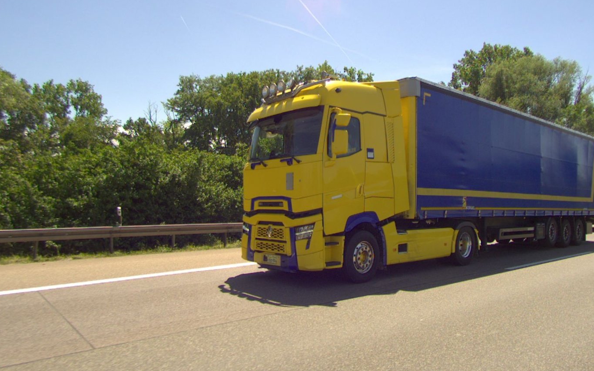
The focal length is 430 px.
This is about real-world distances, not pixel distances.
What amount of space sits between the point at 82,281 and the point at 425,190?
7234 millimetres

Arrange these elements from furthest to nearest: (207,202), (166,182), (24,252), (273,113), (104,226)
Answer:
(207,202) > (166,182) > (104,226) > (24,252) > (273,113)

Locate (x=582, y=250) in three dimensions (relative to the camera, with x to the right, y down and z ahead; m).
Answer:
(9.20, 2.01, 14.09)

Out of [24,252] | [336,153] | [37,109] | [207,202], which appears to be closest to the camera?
[336,153]

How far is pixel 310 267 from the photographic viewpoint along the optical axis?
8205 millimetres

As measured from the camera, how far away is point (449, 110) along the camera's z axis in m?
10.2

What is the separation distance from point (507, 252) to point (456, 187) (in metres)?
4.35

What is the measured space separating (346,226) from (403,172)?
1.99 m

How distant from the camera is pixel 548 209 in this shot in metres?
13.8

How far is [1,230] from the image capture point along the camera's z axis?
11.9 meters

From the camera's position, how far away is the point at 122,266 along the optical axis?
1002 cm

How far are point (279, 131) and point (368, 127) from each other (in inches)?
86.5

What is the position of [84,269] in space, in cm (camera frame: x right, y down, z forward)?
(-482, 183, 962)

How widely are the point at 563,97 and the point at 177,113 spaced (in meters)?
59.5

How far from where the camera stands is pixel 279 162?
28.8 feet

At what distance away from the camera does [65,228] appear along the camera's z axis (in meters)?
11.8

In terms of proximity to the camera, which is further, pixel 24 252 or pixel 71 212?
pixel 71 212

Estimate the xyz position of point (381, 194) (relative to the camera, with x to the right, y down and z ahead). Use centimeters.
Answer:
(169, 18, 863)

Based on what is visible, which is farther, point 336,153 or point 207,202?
point 207,202

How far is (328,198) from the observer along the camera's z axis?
25.7 ft

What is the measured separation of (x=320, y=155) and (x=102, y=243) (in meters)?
9.63

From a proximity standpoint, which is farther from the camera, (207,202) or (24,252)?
(207,202)

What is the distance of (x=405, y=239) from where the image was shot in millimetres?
9029
